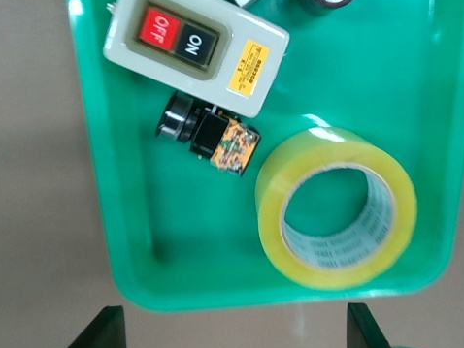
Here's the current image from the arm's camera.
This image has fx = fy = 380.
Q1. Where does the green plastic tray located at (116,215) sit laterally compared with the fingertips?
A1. left by 91 mm

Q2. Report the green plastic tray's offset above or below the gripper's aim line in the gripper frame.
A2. up by 21 mm

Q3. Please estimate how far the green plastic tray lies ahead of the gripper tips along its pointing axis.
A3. 101 mm

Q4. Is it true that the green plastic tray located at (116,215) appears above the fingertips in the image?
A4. yes

